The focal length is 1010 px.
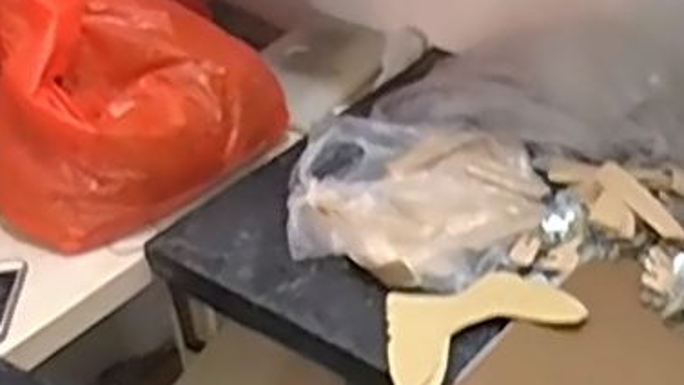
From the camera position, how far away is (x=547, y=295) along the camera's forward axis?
1.069 meters

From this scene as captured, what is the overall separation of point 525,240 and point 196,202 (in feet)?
1.380

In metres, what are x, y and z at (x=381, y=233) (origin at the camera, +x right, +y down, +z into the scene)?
(0.046, 0.045, 1.134)

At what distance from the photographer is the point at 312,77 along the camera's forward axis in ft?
4.976

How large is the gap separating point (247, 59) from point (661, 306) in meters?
0.653

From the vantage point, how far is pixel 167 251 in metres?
1.238

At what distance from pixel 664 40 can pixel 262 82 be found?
54.8 centimetres

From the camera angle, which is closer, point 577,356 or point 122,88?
point 577,356

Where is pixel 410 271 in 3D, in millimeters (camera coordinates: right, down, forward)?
(76, 86, 1102)

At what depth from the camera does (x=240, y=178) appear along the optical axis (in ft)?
4.465

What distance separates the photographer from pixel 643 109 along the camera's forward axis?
1.233 metres

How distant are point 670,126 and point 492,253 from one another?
0.296m

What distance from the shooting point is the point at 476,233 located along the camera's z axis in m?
1.171

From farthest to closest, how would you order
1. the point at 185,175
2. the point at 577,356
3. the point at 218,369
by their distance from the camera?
1. the point at 218,369
2. the point at 185,175
3. the point at 577,356

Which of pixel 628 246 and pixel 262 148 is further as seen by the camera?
pixel 262 148

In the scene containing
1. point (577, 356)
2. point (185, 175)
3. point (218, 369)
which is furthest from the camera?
point (218, 369)

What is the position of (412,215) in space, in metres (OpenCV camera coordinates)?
(0.086, 0.027, 1.208)

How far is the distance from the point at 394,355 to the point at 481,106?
0.427 meters

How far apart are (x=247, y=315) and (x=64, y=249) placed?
248mm

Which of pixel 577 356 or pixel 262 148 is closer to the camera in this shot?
pixel 577 356

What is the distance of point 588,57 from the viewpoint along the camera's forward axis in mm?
1332

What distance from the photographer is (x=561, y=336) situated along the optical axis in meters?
1.026

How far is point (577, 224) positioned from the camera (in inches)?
45.05
